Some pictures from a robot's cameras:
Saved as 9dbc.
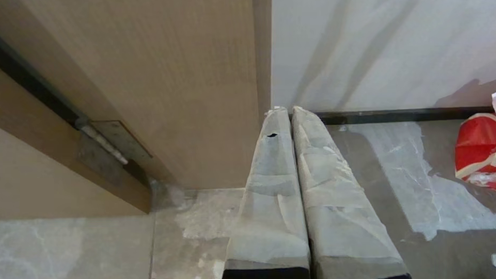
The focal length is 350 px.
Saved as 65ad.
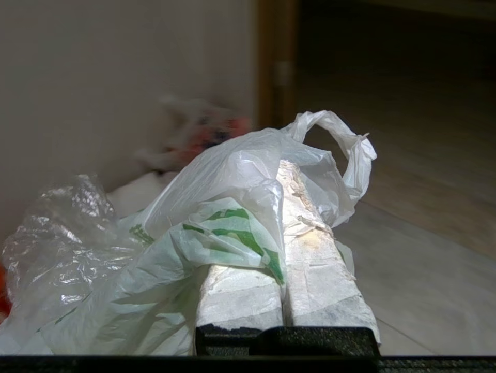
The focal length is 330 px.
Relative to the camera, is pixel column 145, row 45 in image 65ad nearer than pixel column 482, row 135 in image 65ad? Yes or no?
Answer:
yes
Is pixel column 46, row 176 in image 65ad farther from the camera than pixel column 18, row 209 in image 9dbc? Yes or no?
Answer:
yes
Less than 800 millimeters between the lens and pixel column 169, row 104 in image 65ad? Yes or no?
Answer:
no
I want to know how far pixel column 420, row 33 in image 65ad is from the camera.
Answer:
2249 millimeters
